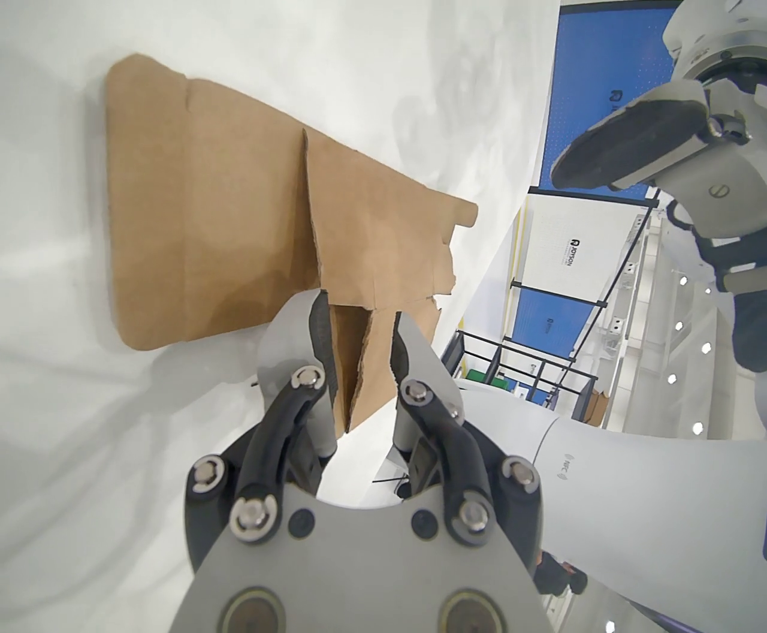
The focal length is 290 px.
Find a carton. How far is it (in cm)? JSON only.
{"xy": [208, 241], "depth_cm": 9.4}
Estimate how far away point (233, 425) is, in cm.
13.1
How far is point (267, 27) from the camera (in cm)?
8.7
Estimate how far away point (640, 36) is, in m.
1.645
